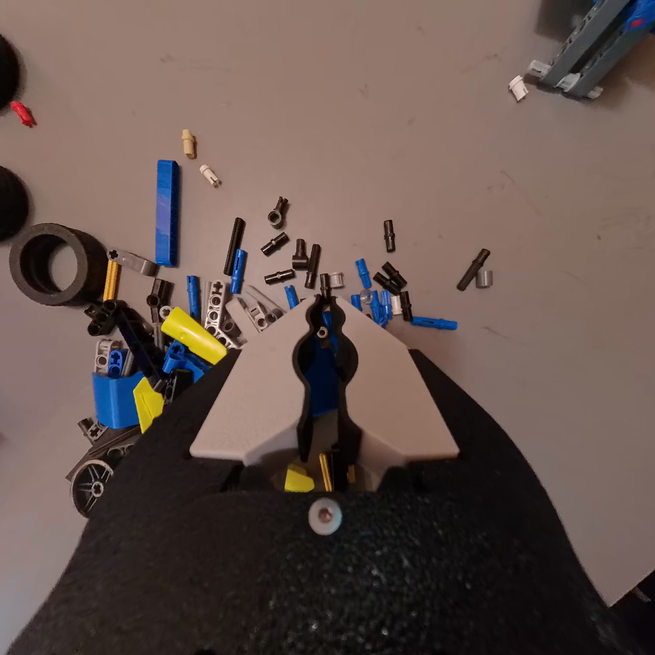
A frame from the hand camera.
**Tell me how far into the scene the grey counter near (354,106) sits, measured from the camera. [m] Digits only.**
0.146

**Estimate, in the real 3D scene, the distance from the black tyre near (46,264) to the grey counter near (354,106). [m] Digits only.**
0.191

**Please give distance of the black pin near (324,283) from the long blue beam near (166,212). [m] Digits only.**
0.091

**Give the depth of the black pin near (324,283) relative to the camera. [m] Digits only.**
0.151

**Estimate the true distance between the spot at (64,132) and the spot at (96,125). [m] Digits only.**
0.018

